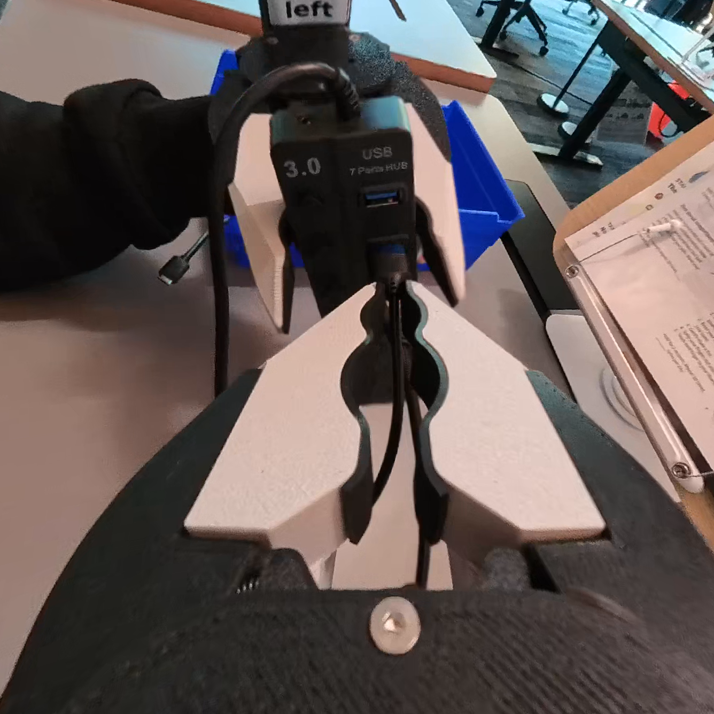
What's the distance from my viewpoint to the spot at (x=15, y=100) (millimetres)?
Approx. 294 millimetres
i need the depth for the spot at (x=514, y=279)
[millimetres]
Approx. 530 millimetres
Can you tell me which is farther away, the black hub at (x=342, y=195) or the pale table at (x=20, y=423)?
The pale table
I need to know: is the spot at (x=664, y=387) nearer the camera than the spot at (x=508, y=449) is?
No
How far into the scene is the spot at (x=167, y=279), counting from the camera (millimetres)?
Approx. 281 millimetres
